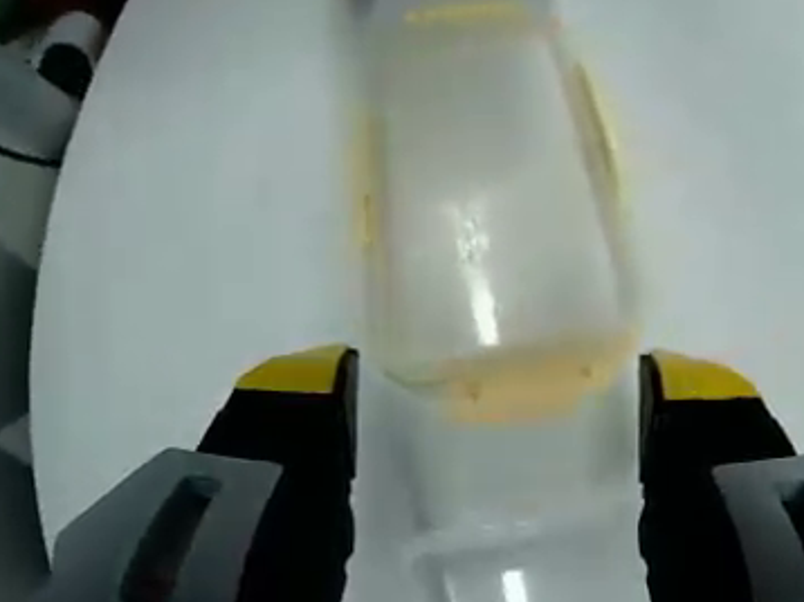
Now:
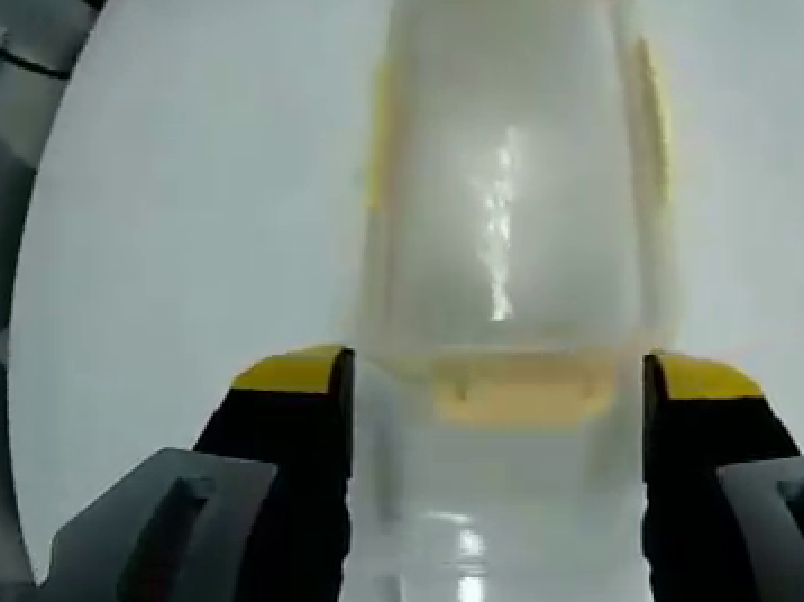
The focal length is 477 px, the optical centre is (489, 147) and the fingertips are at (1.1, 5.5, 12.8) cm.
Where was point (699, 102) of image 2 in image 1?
[643, 117]
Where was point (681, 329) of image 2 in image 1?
[658, 316]
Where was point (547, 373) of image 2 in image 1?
[543, 367]
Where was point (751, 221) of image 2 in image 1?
[705, 213]
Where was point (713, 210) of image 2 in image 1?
[668, 207]
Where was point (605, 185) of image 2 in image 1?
[567, 197]
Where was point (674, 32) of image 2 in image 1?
[611, 55]
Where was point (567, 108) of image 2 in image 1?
[524, 136]
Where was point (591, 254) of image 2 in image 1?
[565, 258]
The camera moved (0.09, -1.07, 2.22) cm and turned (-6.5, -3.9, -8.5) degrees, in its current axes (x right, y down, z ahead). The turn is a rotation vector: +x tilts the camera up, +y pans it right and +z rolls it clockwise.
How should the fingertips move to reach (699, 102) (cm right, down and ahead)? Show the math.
Same point in image 1: (643, 117)
Lens distortion: too large to triangulate
Depth by eye ≈ 19.3 cm
Right of the camera ≈ 9.1 cm
Down from the camera ≈ -2.0 cm
Offset = (right, down, depth) - fingertips = (9.1, -2.0, 19.3) - (1.1, 5.5, 12.8) = (8.0, -7.5, 6.5) cm
Is that point where the fingertips would close? no
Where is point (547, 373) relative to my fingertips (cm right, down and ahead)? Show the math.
Same point in image 1: (543, 367)
Lens distortion: large, but it has little effect on this depth
Corrected for the turn = (543, 367) rotated by (6.5, 3.9, 8.5) degrees = (545, 314)
Disparity in y = 314 - 373 = -59 px
Pixels from centre = 314 - 147 = 167 px
Depth = (focal length × move down - pixels from centre × move ahead) / disparity = (477 × (-1.07) - 167 × 2.22) / (-59) = (-510.39 - 370.74) / (-59) = -881.13 / (-59) = 14.9 cm
Right of the camera ≈ 1.9 cm
Down from the camera ≈ 7.7 cm
Offset = (right, down, depth) - fingertips = (1.9, 7.7, 14.9) - (1.1, 5.5, 12.8) = (0.8, 2.2, 2.1) cm
Is that point where the fingertips would close? no
